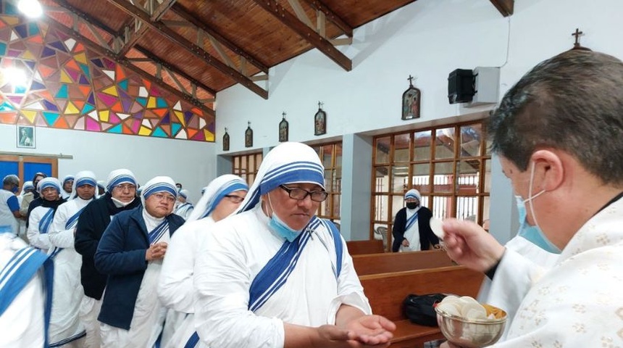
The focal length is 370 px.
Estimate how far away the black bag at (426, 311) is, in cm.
267.0
